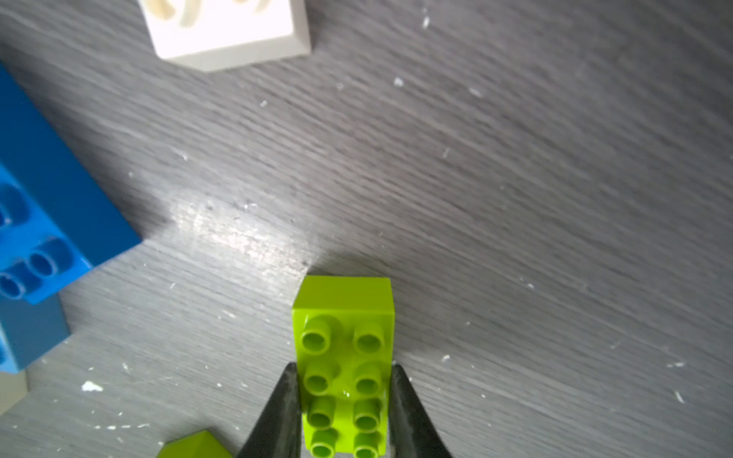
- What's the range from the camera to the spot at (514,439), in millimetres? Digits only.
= 117
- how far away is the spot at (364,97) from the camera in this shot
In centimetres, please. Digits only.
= 7.4
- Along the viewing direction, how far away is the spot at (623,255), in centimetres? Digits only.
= 8.4
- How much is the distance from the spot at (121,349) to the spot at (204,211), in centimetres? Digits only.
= 8.1
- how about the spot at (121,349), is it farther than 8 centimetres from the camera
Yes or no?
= yes
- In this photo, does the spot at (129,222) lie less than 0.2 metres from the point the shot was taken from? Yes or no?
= yes
